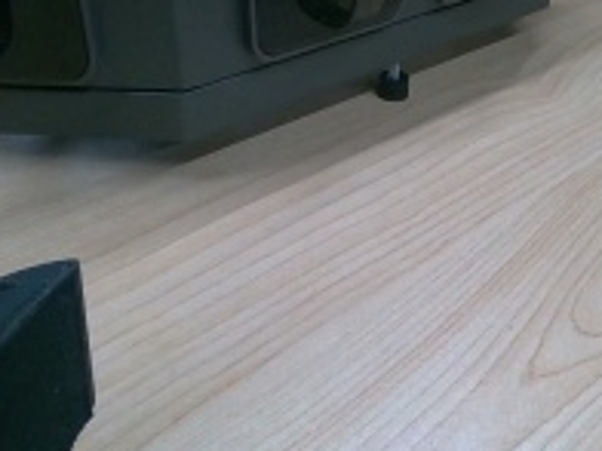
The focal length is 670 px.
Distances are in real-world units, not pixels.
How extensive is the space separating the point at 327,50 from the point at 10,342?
0.225 metres

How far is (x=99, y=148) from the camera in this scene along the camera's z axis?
27.9 centimetres

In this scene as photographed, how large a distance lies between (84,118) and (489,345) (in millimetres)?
164

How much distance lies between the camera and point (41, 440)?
8.4cm

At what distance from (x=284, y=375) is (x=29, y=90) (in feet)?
0.467

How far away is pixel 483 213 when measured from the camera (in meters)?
0.254

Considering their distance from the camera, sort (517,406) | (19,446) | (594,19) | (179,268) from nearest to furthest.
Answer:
(19,446), (517,406), (179,268), (594,19)

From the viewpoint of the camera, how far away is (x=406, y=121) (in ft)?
1.019

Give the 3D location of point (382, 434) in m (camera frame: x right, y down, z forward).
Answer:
(0.021, 0.054, 0.171)

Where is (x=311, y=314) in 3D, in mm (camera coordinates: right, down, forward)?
(3, 28, 206)

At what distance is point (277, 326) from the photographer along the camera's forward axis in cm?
20.1

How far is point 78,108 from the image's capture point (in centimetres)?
24.6

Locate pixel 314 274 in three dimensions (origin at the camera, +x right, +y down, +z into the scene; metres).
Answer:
(0.005, 0.016, 0.221)

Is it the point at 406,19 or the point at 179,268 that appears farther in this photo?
the point at 406,19

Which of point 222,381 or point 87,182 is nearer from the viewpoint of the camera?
point 222,381

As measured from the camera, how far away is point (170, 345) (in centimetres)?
19.3

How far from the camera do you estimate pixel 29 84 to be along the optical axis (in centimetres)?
24.2

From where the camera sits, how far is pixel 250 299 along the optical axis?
0.689 feet

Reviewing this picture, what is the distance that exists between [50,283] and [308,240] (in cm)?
15.2

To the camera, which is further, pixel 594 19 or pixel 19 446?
pixel 594 19

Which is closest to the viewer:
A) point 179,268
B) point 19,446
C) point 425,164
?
point 19,446

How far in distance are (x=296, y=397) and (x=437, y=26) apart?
21.4 cm

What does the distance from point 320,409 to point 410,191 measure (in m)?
0.113
